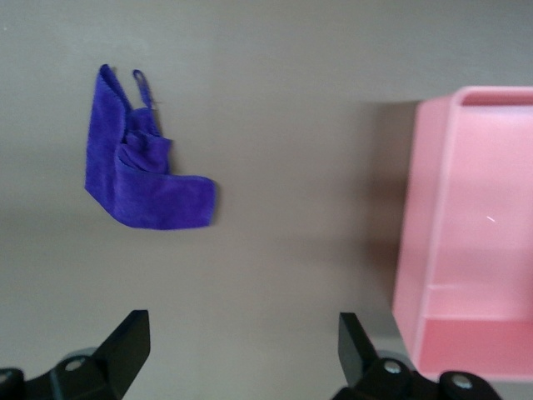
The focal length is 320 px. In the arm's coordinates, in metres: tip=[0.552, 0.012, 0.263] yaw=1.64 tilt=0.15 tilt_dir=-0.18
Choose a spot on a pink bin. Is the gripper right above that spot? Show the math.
Pink bin: at (463, 307)
Spot straight below the gripper: (265, 194)
Gap right in the image ≈ 0.280 m
Gap up in the image ≈ -0.167 m
Image right, in the arm's axes = (cos(yaw), sin(yaw)) = (cos(1.64), sin(1.64)) = (-0.069, 0.998)
Image up, in the arm's axes = (-sin(yaw), cos(yaw)) = (-0.998, -0.069)
Move = gap right × image right + gap up × image up = 0.280 × (-0.069, 0.998) + (-0.167) × (-0.998, -0.069) = (0.147, 0.291) m
Goal = tip + move = (0.552, 0.012) + (0.147, 0.291) = (0.699, 0.303) m
Length of the move = √(0.147² + 0.291²) = 0.326 m
Lined up (within 0.02 m)? 0.326 ≥ 0.02, so no
